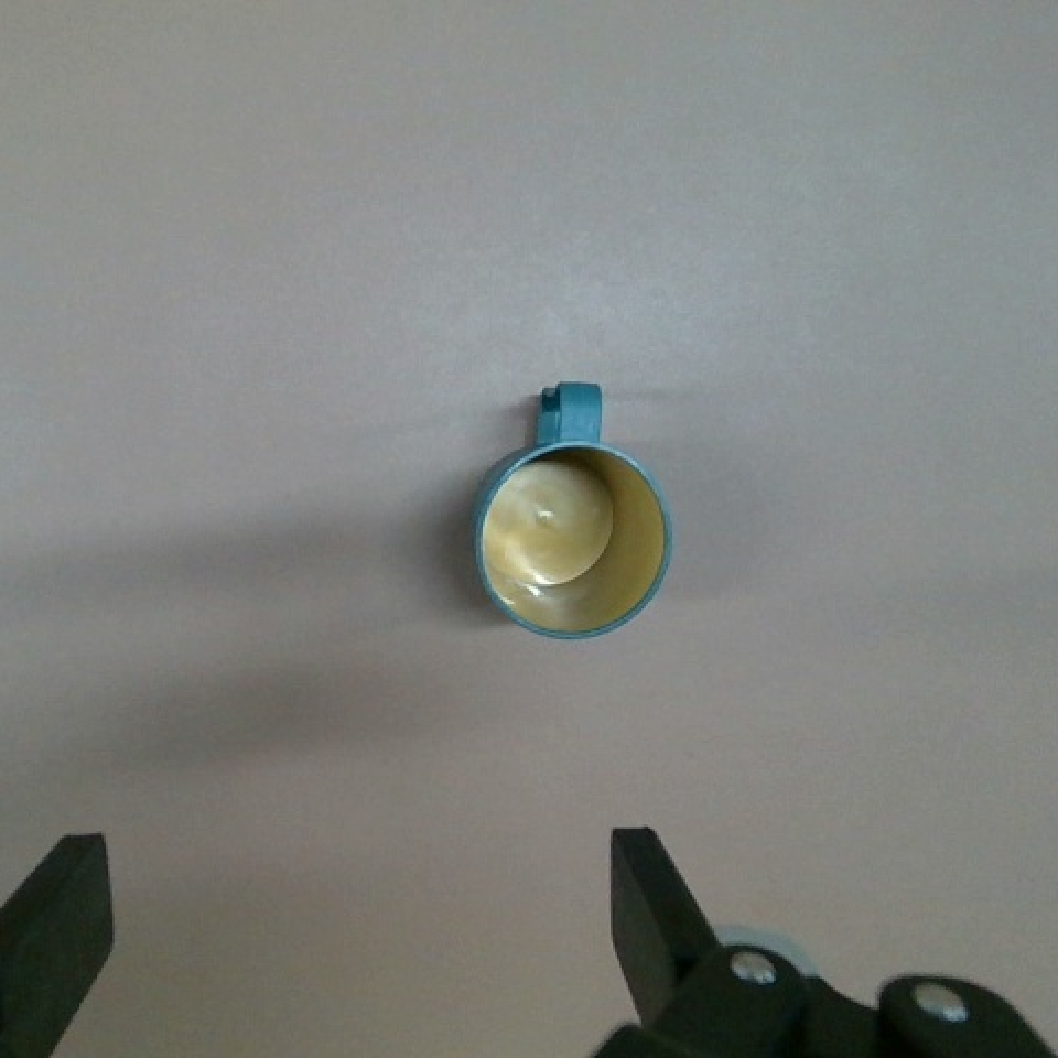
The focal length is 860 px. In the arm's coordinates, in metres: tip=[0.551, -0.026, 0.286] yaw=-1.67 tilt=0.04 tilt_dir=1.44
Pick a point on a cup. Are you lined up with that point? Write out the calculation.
Cup: at (574, 538)
Where the gripper would land: (414, 583)
Offset right in the picture ≈ 0.082 m
Offset up in the picture ≈ 0.024 m
Picture right, in the arm's axes = (cos(yaw), sin(yaw)) = (cos(-1.67), sin(-1.67)) = (-0.099, -0.995)
Picture up, in the arm's axes = (-sin(yaw), cos(yaw)) = (0.995, -0.099)
Move = offset right × picture right + offset up × picture up = 0.082 × (-0.099, -0.995) + 0.024 × (0.995, -0.099) = (0.016, -0.084) m
New position = tip + move = (0.551, -0.026) + (0.016, -0.084) = (0.567, -0.110) m
Length of the move = √(0.016² + (-0.084)²) = 0.086 m
Lined up (within 0.02 m)? 0.086 ≥ 0.02, so no
